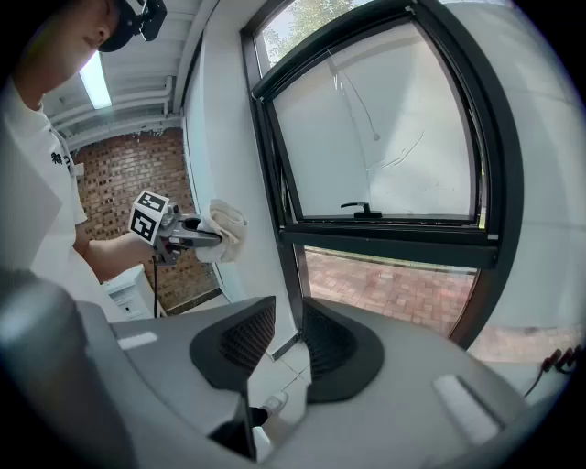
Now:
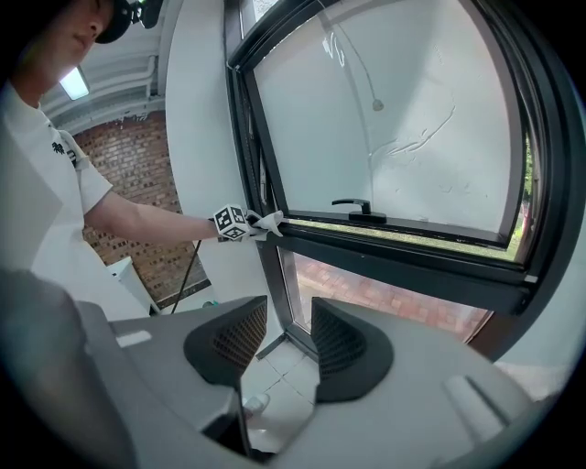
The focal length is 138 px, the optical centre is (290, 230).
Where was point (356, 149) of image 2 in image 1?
[357, 166]
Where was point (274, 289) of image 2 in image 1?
[290, 288]
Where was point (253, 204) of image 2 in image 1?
[276, 212]
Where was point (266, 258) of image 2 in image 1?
[284, 257]
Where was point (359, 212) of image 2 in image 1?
[361, 211]
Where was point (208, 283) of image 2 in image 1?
[219, 292]
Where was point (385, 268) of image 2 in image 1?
[385, 247]
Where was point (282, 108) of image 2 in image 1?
[298, 134]
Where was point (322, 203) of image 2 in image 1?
[333, 207]
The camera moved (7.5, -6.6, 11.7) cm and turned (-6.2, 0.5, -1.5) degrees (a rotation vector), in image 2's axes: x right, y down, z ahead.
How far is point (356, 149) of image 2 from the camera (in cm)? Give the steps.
Same point in image 1: (357, 166)
Lens distortion: too large to triangulate
Depth: about 32.1 cm
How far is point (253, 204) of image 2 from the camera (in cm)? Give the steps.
Same point in image 1: (276, 212)
Lens distortion: small
Without the rotation = (276, 212) rotated by (6.2, -0.5, 1.5) degrees = (275, 196)
Parallax in x = 275 - 253 = 22 px
Pixels from centre = 275 - 290 = -15 px
Depth = (focal length * move right - pixels from centre * move ahead) / parallax = (138 * 7.5 - (-15) * 11.7) / 22 = (1035 - (-175.5)) / 22 = 1210.5 / 22 = 55.0 cm
